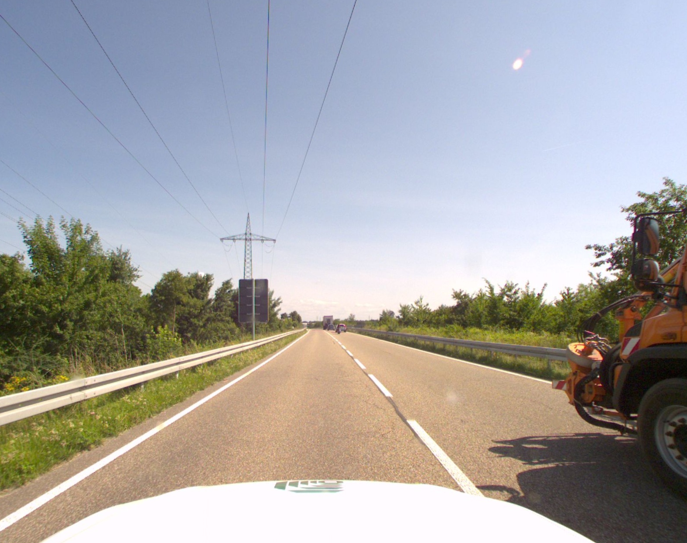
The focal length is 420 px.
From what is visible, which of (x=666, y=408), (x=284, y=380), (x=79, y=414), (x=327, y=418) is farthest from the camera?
(x=284, y=380)

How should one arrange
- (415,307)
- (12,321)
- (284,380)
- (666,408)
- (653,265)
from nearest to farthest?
(666,408) < (653,265) < (284,380) < (12,321) < (415,307)

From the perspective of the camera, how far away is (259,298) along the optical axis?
31.7 m

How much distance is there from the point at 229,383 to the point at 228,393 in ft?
5.21

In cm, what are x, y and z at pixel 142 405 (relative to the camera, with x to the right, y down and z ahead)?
(-332, 216, 646)

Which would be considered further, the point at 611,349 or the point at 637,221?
the point at 611,349

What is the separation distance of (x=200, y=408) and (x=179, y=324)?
3128 centimetres

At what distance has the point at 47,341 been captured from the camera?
47.4ft

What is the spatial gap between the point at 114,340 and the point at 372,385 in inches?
851

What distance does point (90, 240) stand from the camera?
17.7 metres

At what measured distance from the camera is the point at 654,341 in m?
4.16

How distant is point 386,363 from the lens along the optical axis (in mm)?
16207

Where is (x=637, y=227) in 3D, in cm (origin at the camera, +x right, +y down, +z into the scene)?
(259, -36, 415)

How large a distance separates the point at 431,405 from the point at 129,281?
24666 mm

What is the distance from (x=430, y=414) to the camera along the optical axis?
22.8 feet

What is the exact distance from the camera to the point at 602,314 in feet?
18.7

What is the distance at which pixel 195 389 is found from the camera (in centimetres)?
885

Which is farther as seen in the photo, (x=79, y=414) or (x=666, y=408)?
(x=79, y=414)

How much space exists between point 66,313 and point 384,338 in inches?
1126

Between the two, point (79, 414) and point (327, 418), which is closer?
point (79, 414)

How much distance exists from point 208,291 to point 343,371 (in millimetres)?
26334

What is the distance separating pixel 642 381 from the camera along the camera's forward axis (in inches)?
173

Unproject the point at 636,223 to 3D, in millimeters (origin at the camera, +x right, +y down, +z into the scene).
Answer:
(2760, -423, 4427)
